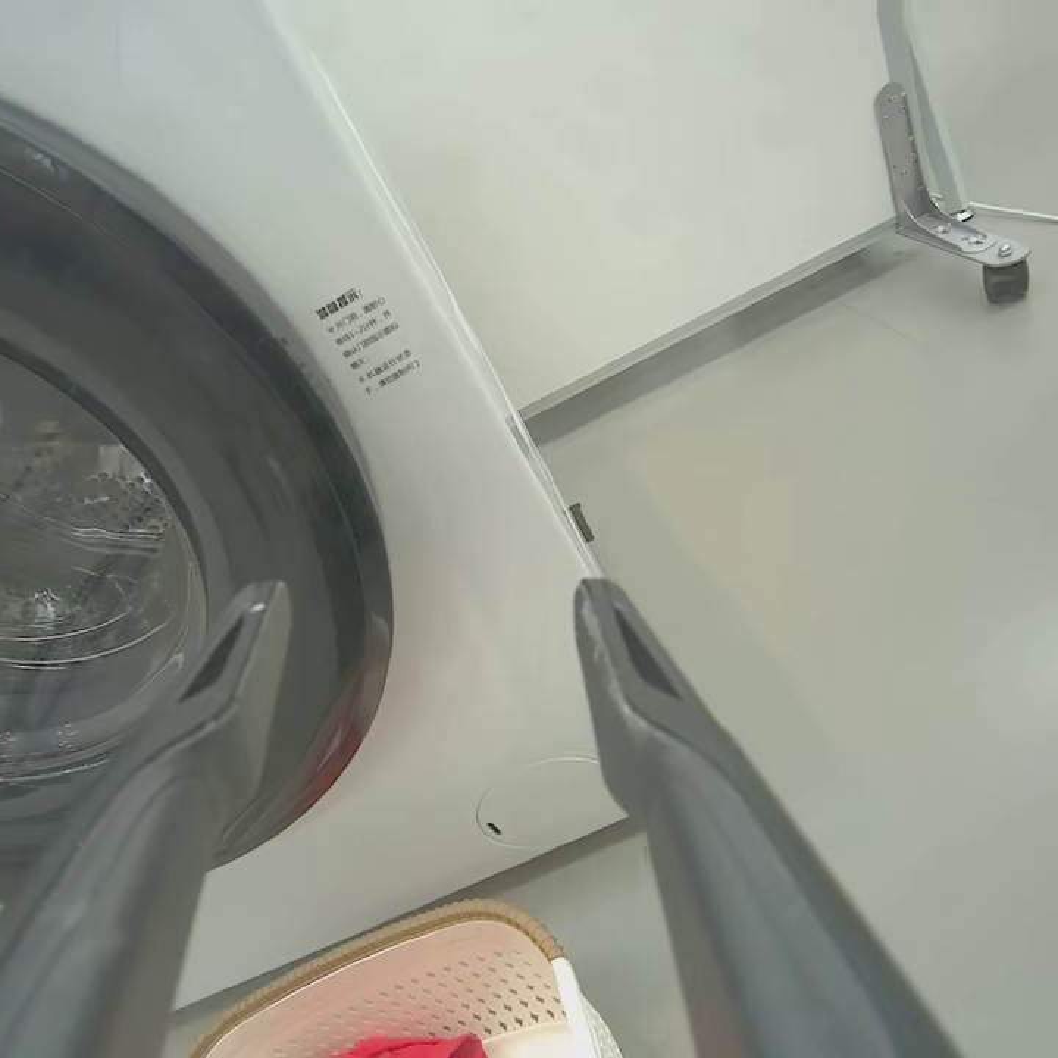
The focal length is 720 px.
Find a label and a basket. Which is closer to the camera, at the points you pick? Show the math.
Label: at (357, 318), depth ≈ 33.7 cm
Basket: at (462, 972), depth ≈ 48.6 cm
Depths: 33.7 < 48.6
Answer: label
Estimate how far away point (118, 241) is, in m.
0.286
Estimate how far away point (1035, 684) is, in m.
0.514
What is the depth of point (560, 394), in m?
1.028
